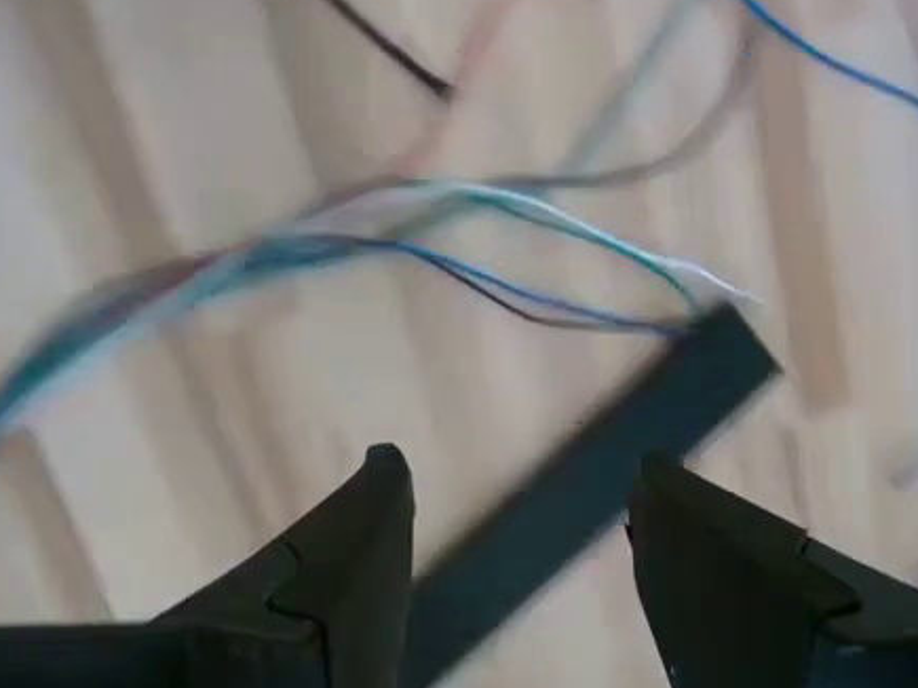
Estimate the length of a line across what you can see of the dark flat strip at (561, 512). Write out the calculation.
Actual span ≈ 4.8 cm
Endpoints: (530, 477), (589, 543)
Span in the image = sqrt((589 - 530)^2 + (543 - 477)^2) = 89 px
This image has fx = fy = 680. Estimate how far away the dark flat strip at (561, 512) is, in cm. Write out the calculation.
Distance from the camera = focal length * actual span / span in the image = 680 * 4.8 / 89 = 36.7 cm
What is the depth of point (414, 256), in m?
0.321
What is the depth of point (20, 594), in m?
0.327
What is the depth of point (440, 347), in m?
0.331
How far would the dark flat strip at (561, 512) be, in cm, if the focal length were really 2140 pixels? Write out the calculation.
Distance from the camera = focal length * actual span / span in the image = 2140 * 4.8 / 89 = 115.4 cm
